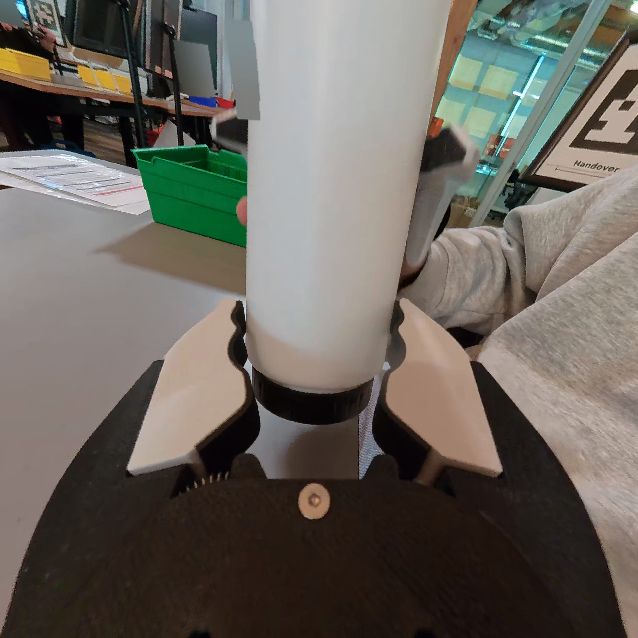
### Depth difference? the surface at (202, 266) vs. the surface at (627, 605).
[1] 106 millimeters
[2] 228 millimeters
2

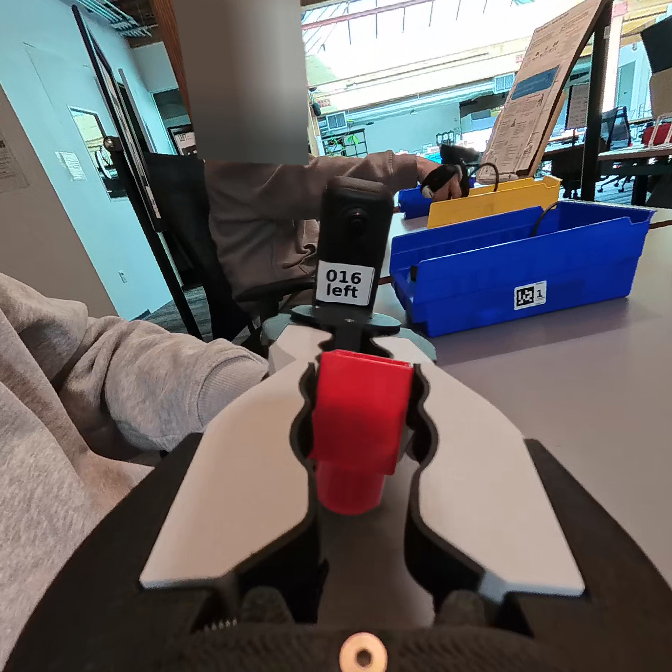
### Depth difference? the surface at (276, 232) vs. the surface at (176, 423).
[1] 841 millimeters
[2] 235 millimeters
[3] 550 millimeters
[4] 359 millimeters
1

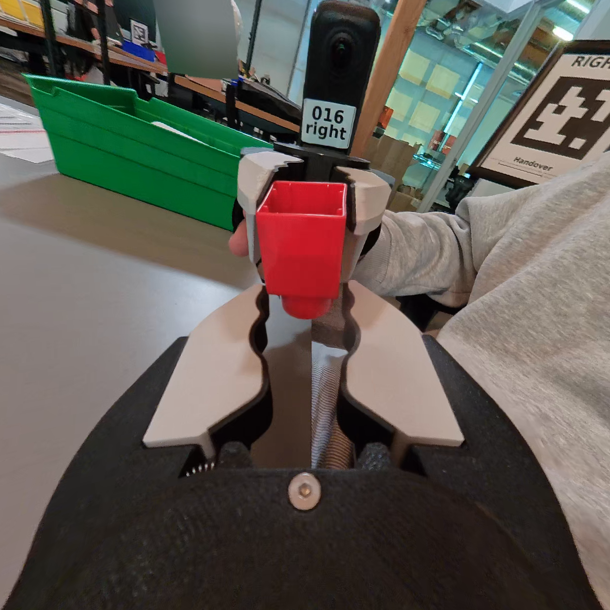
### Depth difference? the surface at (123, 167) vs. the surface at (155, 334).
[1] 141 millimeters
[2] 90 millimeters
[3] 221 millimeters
1

